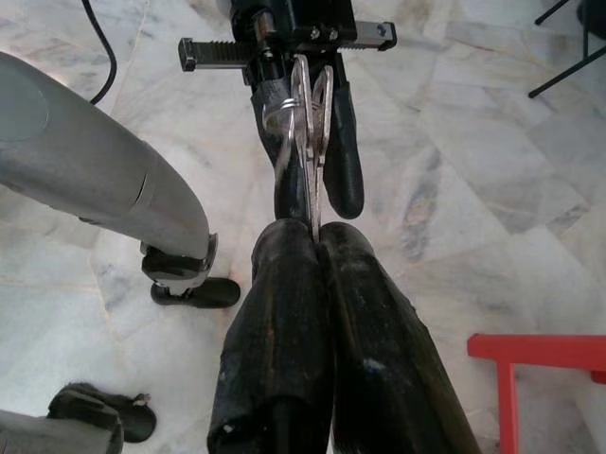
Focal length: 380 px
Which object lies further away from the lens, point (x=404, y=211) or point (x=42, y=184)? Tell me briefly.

Point (x=404, y=211) is more distant.

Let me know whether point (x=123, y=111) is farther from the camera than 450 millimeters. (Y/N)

Y

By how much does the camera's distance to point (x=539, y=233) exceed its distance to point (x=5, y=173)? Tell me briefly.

Close to 811 millimeters.

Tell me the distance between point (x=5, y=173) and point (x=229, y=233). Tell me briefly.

Just about 669 millimeters.

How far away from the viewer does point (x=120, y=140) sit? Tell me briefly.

The depth is 304 millimeters.

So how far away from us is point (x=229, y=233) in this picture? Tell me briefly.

Looks like 915 millimeters.

